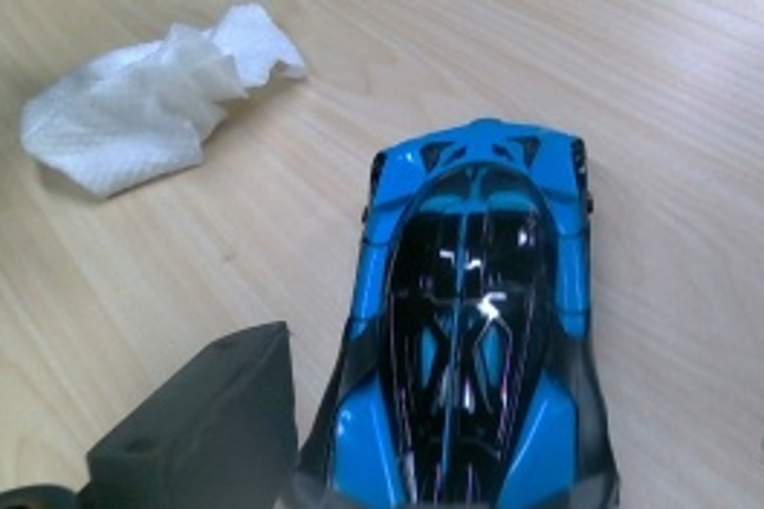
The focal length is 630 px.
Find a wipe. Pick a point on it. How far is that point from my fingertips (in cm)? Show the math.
Where the fingertips would meet: at (526, 353), depth ≈ 11.2 cm
Wipe: at (117, 125), depth ≈ 24.1 cm
Ahead = object depth − fingertip depth = 24.1 − 11.2 = 12.9 cm
Right of the fingertips ≈ -14.7 cm
Down from the fingertips ≈ -8.0 cm
Distance = √(ahead² + right² + down²) = √(12.9² + (-14.7)² + (-8.0)²) = 21.1 cm
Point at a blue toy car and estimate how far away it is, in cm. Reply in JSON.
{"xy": [458, 472], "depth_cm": 12.7}
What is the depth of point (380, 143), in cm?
24.0
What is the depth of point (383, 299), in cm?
15.5
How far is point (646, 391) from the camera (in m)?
0.17
